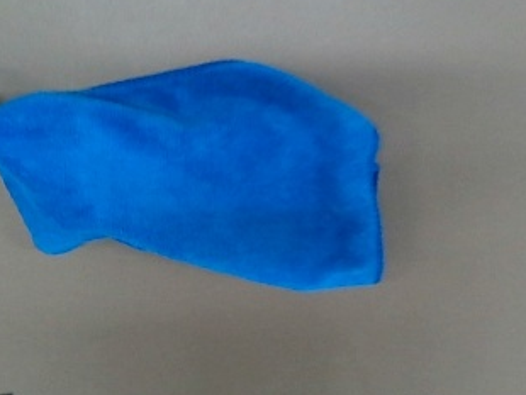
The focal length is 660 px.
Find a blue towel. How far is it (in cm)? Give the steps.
Location: (226, 166)
Endpoints: (0, 175), (375, 175)
Size in the image = 375 - 0 = 375 px
True size ~ 23.2 cm
Distance from the camera = focal length * true size / size in the image = 660 * 23.2 / 375 = 40.8 cm
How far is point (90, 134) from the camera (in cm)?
39.4
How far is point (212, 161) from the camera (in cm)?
42.1
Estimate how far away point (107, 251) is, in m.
0.451
